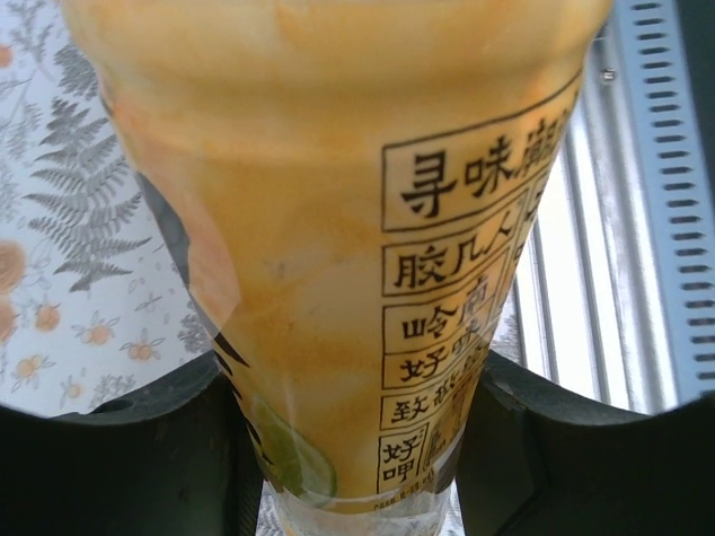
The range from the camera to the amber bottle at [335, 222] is 4.5 centimetres.
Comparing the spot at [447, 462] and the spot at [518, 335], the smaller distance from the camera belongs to the spot at [447, 462].
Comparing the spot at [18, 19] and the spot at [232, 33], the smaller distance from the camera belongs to the spot at [232, 33].
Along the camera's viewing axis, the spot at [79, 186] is 33.0 centimetres out.
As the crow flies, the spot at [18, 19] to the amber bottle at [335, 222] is 46.2 centimetres.
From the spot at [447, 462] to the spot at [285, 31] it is 8.5 centimetres.
